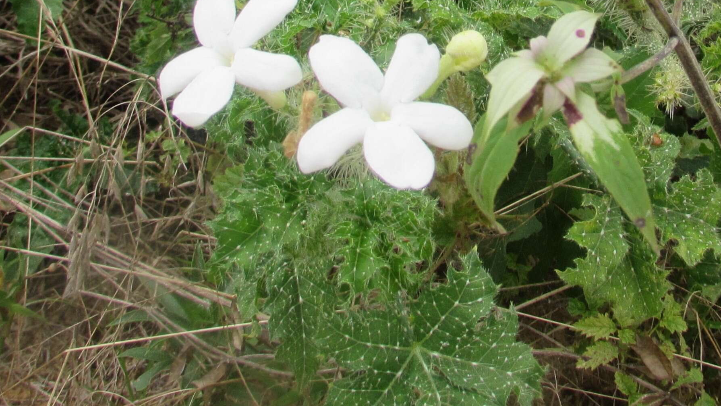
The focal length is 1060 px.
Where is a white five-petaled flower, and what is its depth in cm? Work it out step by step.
Location: (382, 111)
Edges: (308, 55), (462, 148)
Size in the image = √((462 - 308)² + (148 - 55)²) = 180 px
Real size ≈ 4.0 cm
Depth = focal length × real size / size in the image = 1060 × 4.0 / 180 = 23.6 cm
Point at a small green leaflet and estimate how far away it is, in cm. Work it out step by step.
Location: (611, 161)
Edges: (576, 92), (657, 250)
Size in the image = √((657 - 576)² + (250 - 92)²) = 178 px
Real size ≈ 3.6 cm
Depth = focal length × real size / size in the image = 1060 × 3.6 / 178 = 21.4 cm
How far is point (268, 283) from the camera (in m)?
0.289
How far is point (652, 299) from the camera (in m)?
0.308
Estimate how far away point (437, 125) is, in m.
0.234
